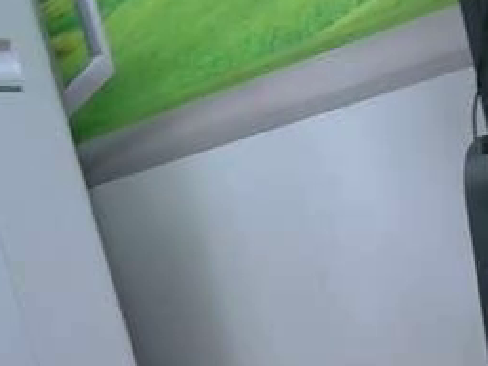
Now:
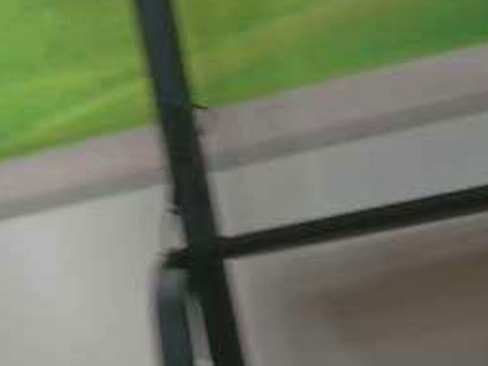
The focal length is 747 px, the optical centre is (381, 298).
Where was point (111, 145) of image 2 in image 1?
[409, 34]
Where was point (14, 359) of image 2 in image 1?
[325, 249]
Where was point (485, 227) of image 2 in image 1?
out of view
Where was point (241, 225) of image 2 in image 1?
out of view
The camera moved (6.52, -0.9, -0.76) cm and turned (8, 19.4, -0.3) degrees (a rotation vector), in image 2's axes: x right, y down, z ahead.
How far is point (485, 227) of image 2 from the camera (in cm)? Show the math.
In image 1: out of view, so can't triangulate
Depth ≈ 98.4 cm
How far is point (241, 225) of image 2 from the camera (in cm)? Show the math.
In image 1: out of view, so can't triangulate
Depth ≈ 103.9 cm
